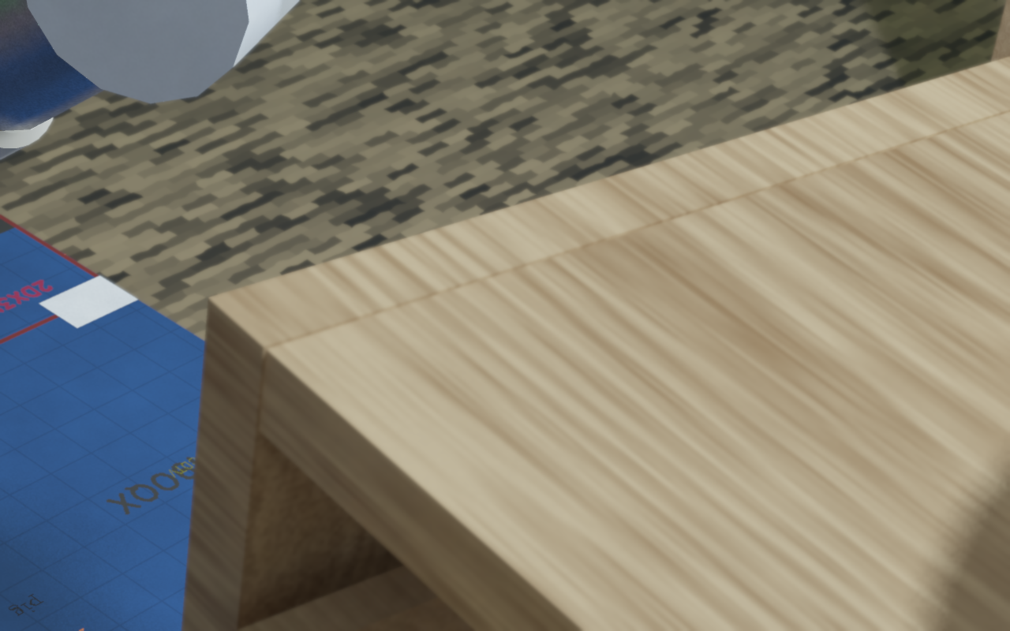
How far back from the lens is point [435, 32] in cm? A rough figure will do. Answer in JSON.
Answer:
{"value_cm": 291}
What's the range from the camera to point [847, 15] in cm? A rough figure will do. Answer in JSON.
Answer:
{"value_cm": 308}
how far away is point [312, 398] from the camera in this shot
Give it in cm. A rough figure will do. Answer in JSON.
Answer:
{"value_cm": 34}
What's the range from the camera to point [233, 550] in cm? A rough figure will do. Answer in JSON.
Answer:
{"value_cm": 37}
